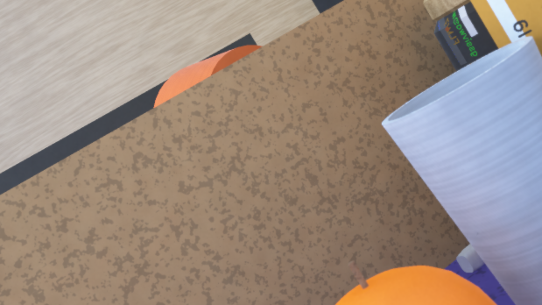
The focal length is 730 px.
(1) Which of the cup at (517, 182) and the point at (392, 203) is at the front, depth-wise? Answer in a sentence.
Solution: That's the cup at (517, 182).
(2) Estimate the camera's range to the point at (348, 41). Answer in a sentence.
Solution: It's 17.4 in away.
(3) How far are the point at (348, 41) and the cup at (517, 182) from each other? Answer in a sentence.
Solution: The distance is about 7.7 in.
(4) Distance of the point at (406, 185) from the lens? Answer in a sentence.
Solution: The depth is 17.4 in.
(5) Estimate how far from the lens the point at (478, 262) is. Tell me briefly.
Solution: Maybe 16.0 in.
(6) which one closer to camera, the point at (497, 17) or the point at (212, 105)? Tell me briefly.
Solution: The point at (497, 17), it seems.
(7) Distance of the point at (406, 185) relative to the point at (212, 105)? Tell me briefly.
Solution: Looks like 5.0 in.
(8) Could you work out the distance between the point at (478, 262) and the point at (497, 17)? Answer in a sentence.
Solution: It comes to 5.9 in.
